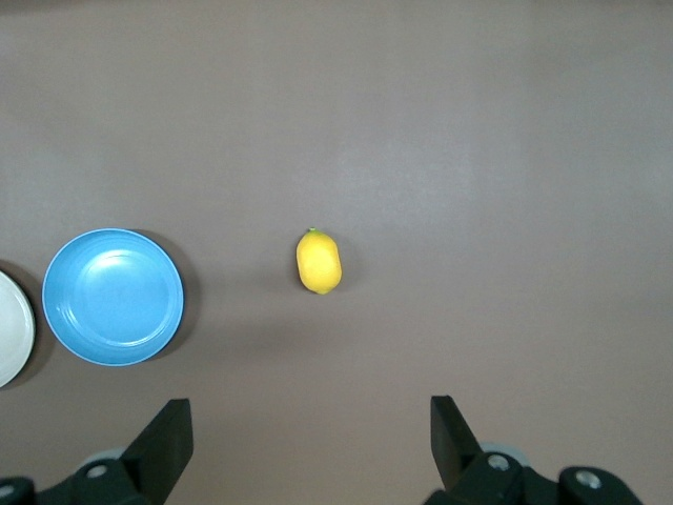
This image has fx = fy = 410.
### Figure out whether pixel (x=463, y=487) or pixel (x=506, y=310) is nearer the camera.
Pixel (x=463, y=487).

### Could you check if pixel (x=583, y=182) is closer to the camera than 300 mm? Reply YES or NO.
NO.

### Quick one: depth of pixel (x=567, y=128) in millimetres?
Roughly 595 mm.

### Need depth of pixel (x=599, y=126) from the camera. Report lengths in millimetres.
Roughly 596 mm.

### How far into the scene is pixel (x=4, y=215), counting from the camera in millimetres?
Roughly 586 mm.

